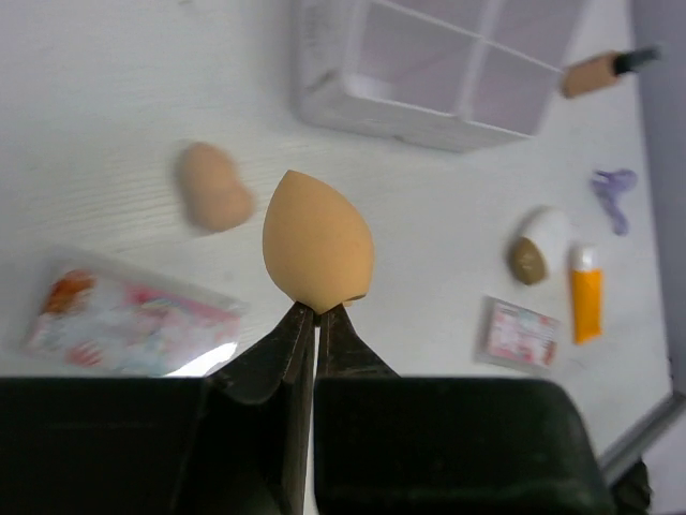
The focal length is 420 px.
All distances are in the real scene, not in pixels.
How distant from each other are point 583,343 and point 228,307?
18.00 inches

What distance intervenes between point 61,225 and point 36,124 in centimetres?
5.8

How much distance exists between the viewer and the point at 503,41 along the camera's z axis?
35.0cm

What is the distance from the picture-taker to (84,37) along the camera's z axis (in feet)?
0.82

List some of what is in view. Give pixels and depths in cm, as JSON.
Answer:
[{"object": "beige egg sponge", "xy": [318, 241], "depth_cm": 13.0}]

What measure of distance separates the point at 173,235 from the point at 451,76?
0.721ft

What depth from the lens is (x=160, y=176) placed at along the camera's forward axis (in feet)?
0.89

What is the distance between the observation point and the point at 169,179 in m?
0.27

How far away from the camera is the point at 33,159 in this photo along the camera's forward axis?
0.776 ft

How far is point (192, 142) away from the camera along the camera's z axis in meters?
0.28

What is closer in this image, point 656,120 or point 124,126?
point 124,126

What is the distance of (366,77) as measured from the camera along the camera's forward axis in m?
0.33

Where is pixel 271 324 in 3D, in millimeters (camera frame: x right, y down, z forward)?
(-47, 46, 311)

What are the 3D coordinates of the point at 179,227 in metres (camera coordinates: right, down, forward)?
(-0.103, -0.022, 0.277)

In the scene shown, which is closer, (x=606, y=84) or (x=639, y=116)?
(x=606, y=84)

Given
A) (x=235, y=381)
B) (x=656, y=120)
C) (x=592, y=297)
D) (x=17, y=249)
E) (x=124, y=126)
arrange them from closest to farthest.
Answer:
(x=235, y=381) → (x=17, y=249) → (x=124, y=126) → (x=592, y=297) → (x=656, y=120)

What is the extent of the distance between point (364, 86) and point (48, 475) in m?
0.34

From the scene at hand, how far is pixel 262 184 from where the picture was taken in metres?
0.31
